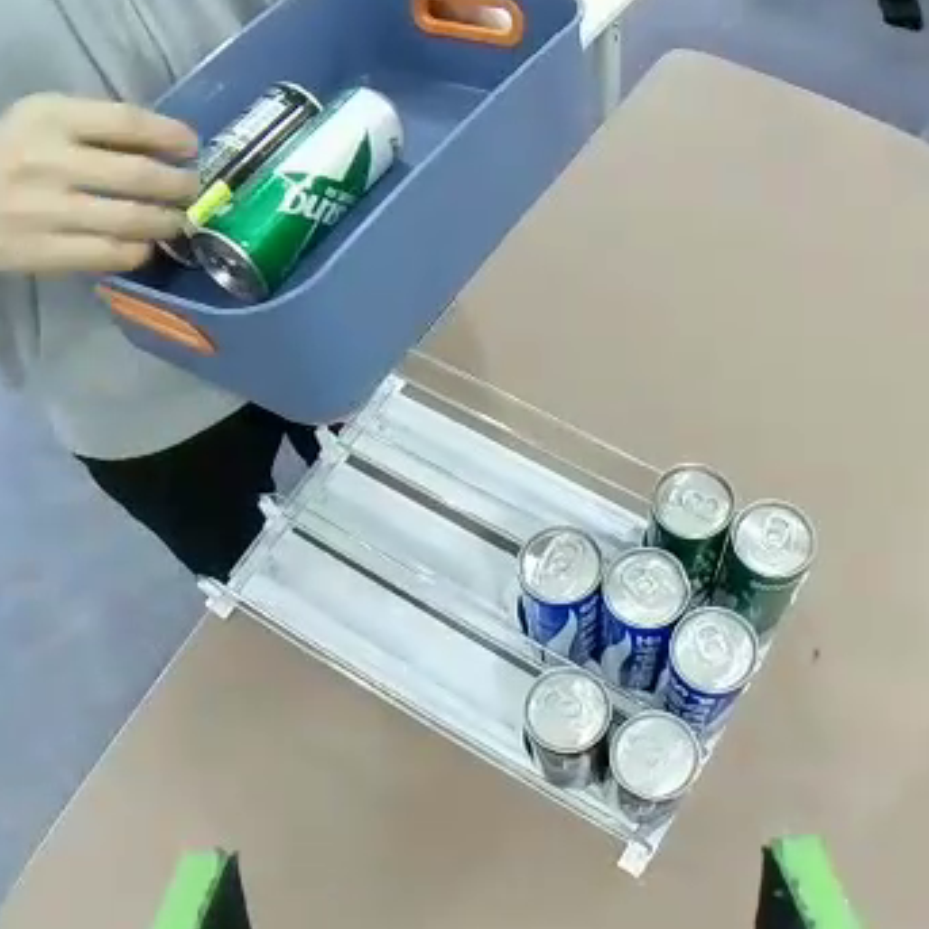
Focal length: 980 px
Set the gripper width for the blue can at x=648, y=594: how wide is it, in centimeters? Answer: Best guess: 4.4cm.
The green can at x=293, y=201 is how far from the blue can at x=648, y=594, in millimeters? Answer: Roughly 296mm in a straight line.
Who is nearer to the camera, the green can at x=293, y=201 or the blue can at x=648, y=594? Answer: Looks like the green can.
